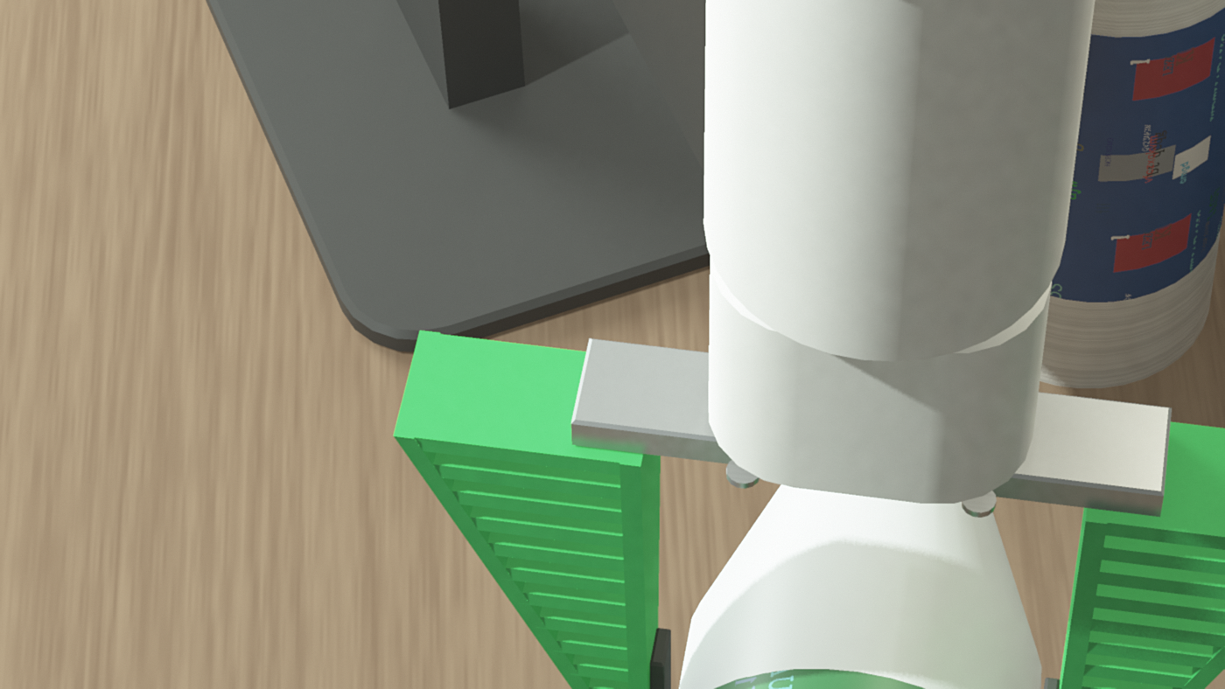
[request] Which is closer to the camera if you compare the spot at pixel (608, 583) and the spot at pixel (1219, 298)? Return JSON.
[reply] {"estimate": "spot at pixel (608, 583)"}
[request] Please report the distance between the lens and the spot at pixel (45, 386). Answer in cm. Return JSON.
[reply] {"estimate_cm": 111.9}
[request] How far does the camera sit from the spot at pixel (19, 124) in cm? Return JSON.
[reply] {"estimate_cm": 118.3}
[request] Quick one: depth of the spot at pixel (364, 222) in cm? Return JSON.
[reply] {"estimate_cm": 114.1}
[request] Estimate depth: the spot at pixel (405, 517). Answer in cm. Return JSON.
[reply] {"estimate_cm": 108.5}
[request] Depth of the spot at pixel (1099, 319) from the viewer in cm? Return JSON.
[reply] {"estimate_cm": 108.0}
[request] How far from the spot at pixel (364, 222) is the spot at pixel (19, 124) in cm? Return JSON.
[reply] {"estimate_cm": 12.3}
